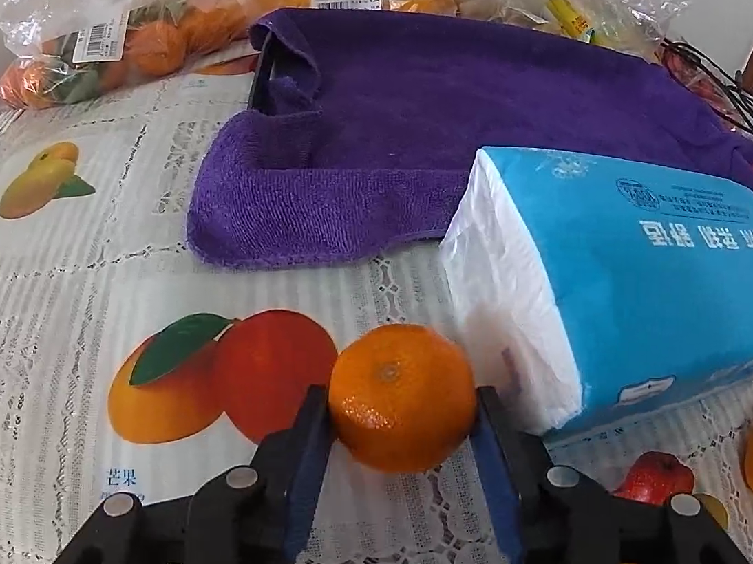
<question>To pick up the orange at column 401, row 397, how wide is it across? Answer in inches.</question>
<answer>1.5</answer>
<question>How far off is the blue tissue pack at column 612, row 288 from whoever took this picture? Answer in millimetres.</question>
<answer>93</answer>
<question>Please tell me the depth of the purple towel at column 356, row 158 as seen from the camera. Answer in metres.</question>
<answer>0.195</answer>
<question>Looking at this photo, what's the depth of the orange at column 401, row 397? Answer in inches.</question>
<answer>3.8</answer>
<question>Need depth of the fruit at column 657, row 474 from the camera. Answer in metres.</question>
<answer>0.105</answer>
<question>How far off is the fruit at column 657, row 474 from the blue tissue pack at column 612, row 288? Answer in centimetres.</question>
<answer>6.6</answer>
